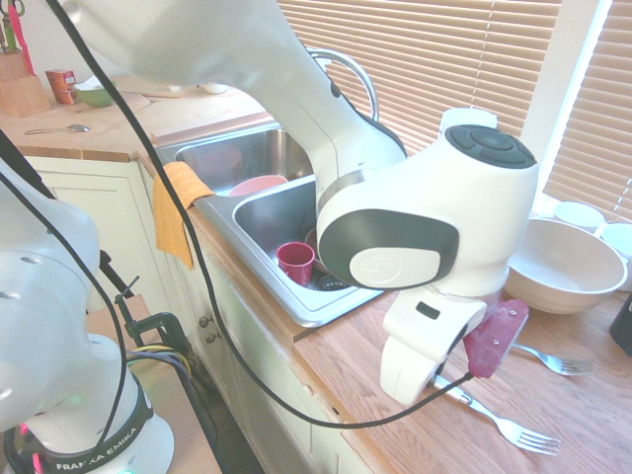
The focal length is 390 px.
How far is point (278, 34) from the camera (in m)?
0.271
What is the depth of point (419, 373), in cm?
35.6
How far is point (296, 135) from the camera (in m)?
0.367
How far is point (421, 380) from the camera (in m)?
0.357
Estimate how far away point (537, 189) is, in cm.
29.0
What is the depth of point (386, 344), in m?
0.374
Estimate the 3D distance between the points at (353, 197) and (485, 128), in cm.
11.6
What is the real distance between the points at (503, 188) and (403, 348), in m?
0.172
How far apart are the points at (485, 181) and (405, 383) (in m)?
0.205
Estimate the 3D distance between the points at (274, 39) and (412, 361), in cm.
29.1
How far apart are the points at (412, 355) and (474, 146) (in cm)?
19.3
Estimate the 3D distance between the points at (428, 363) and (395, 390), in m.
0.055
